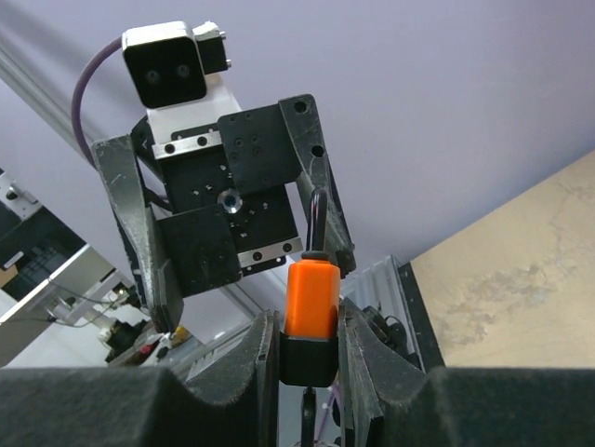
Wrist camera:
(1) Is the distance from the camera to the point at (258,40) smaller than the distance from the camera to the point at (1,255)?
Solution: Yes
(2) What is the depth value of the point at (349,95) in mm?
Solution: 673 mm
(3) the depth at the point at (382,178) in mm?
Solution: 734 mm
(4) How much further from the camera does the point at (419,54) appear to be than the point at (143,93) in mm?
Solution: 383 mm
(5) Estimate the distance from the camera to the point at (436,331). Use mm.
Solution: 590 mm
